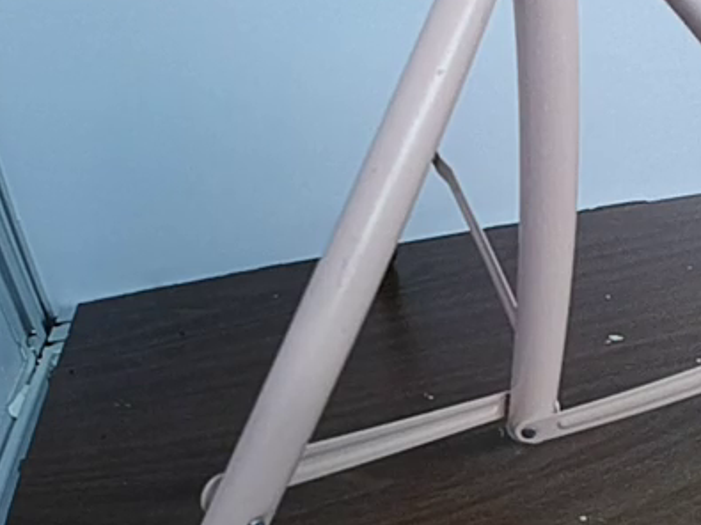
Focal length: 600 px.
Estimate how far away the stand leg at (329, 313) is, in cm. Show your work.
Real size ≈ 1.2 cm
Endpoints: (303, 301), (359, 326)
Apparent size = √((359 − 303)² + (326 − 301)²) = 61 px
Depth = focal length × real size ÷ apparent size = 600 × 1.2 ÷ 61 = 11.8 cm
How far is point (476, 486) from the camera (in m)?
0.255
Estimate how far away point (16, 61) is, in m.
0.400
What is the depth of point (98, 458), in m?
0.311
